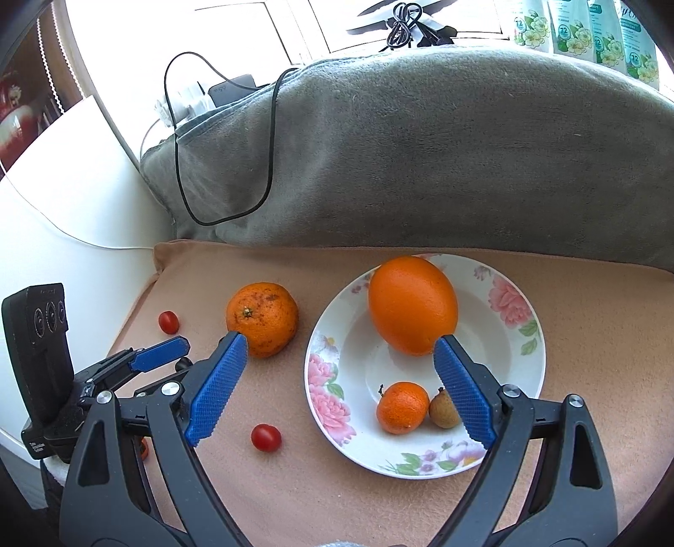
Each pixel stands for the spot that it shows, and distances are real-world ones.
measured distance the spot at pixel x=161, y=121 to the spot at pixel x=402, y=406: 52 centimetres.
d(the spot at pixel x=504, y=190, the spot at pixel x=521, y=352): 12 centimetres.
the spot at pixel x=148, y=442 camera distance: 19 centimetres.
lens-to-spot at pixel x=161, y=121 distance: 32 centimetres.
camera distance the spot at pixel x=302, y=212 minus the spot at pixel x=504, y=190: 8 centimetres.
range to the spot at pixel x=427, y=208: 20 centimetres.
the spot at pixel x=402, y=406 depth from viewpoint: 14 centimetres.
